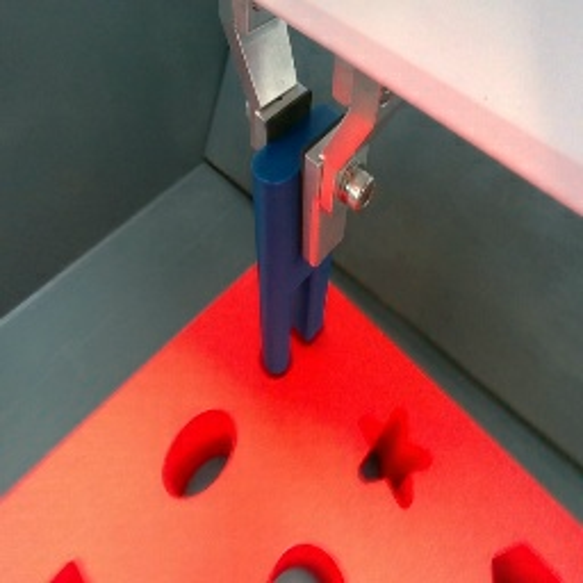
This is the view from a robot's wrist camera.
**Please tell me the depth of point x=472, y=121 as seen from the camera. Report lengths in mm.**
Approx. 65 millimetres

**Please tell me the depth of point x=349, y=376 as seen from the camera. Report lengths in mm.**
Approx. 196 millimetres

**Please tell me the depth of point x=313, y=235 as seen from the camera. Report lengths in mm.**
Approx. 132 millimetres

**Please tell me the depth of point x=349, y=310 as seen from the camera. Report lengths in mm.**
Approx. 218 millimetres

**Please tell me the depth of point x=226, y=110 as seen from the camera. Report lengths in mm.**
Approx. 338 millimetres

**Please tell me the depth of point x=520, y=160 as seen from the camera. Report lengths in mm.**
Approx. 62 millimetres

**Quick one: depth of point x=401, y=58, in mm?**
Approx. 70 millimetres

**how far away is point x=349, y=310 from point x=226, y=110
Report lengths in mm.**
Approx. 207 millimetres

